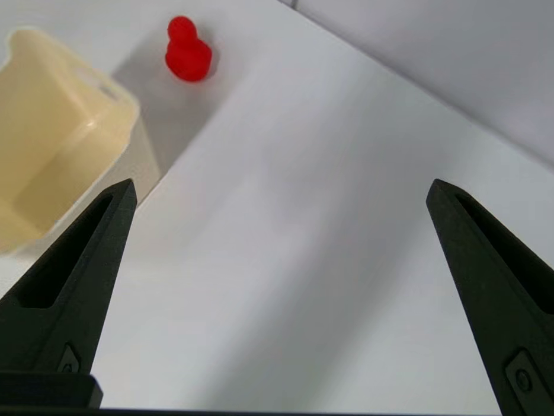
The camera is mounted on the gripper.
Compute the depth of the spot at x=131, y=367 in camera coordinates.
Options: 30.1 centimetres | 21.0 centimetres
30.1 centimetres
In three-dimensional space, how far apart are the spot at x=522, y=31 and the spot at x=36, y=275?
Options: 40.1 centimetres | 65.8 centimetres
40.1 centimetres
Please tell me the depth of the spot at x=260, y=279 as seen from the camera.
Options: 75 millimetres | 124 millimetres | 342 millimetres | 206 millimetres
342 millimetres
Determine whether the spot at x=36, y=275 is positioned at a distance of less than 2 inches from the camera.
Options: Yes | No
No
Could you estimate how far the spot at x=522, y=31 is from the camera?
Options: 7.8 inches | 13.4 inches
13.4 inches
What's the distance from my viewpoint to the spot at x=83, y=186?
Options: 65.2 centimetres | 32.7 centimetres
32.7 centimetres
